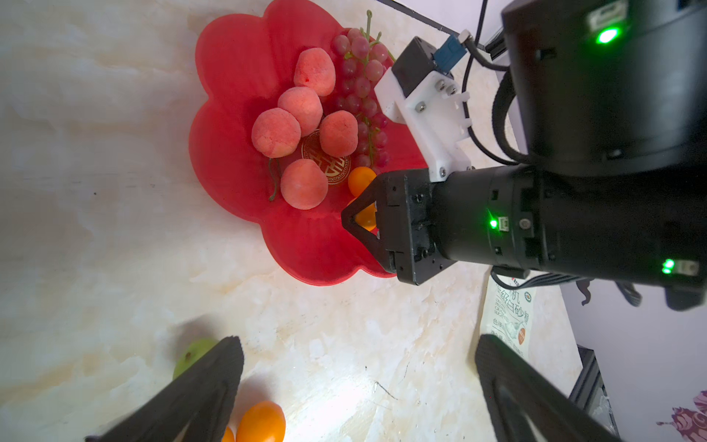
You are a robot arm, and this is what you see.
Query: which direction should the robot hand go, and how much, to face the small orange at column 261, row 427 straight on
A rough figure will do.
Result: Left: 6 cm, down: 11 cm.
Query: Give the straight-line distance between the fruit bowl at column 249, row 48 and the tool tip. A rough figure will do.
Result: 22 cm.
Query: Compute the displacement from the fingertips to the gold emblem at column 335, row 166 in the end-effector frame. A rough figure will do.
Result: Left: 2 cm, up: 1 cm, forward: 20 cm.
Query: Teleop check — nudging the hand 5 cm forward, would it still be short of the small orange at column 261, row 427? Return a boolean.
Result: False
